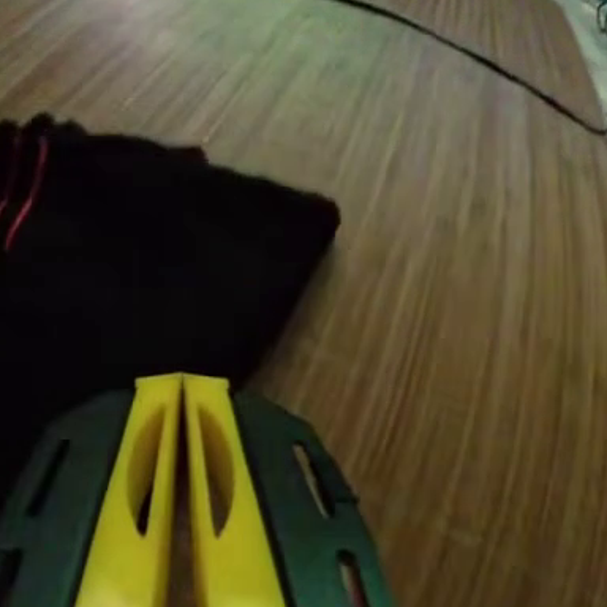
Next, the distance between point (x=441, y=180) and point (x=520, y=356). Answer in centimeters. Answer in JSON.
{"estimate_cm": 14.7}

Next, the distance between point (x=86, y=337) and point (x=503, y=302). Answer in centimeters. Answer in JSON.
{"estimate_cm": 27.3}

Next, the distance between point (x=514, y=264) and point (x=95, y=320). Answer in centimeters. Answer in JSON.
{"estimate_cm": 29.6}

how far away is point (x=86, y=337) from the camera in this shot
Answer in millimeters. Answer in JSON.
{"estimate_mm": 199}

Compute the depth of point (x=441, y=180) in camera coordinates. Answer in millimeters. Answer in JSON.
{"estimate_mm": 352}

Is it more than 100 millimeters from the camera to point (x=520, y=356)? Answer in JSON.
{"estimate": true}

